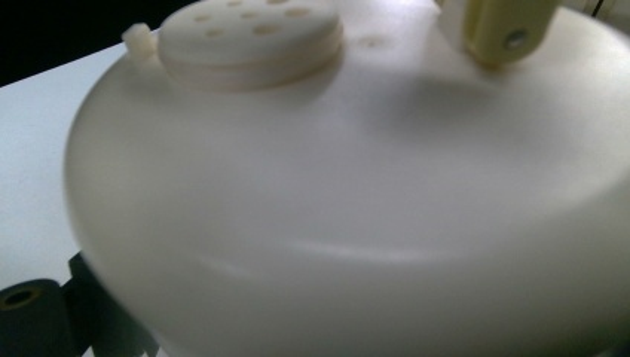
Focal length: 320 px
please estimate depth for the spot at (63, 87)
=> Somewhere near 30.4 centimeters.
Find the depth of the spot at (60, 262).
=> Estimated at 15.9 centimeters.
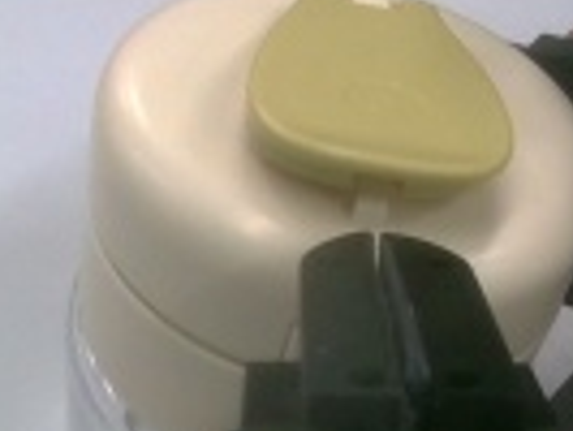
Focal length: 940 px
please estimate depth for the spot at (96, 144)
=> Somewhere near 12.0 centimeters.
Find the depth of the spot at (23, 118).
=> Estimated at 30.7 centimeters.
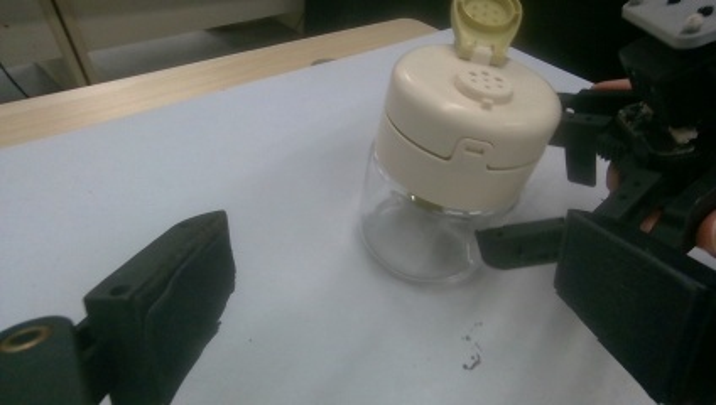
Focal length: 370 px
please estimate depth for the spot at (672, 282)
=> Somewhere near 6.3 centimeters.
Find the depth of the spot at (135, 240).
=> Estimated at 21.4 centimeters.
